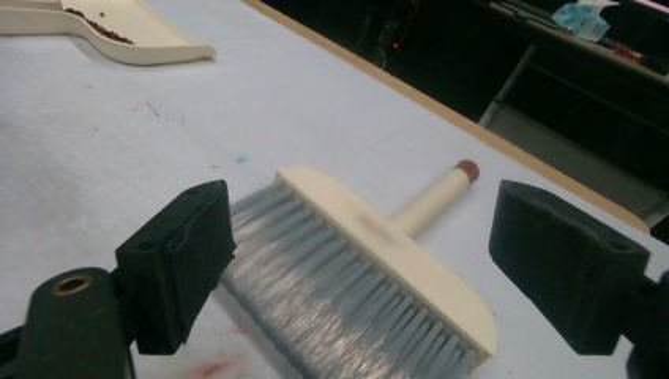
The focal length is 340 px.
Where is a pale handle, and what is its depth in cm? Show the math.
Location: (444, 191)
Edges: (428, 187), (447, 208)
Size in the image = √((447 − 428)² + (208 − 187)²) = 28 px
Actual size ≈ 2.2 cm
Depth = focal length × actual size ÷ size in the image = 340 × 2.2 ÷ 28 = 26.7 cm
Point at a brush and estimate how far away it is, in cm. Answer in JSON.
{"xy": [365, 311], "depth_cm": 17.1}
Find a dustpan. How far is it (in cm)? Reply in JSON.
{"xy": [30, 18], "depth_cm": 29.5}
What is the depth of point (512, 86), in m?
1.471
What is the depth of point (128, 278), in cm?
6.6
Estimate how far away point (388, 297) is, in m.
0.179
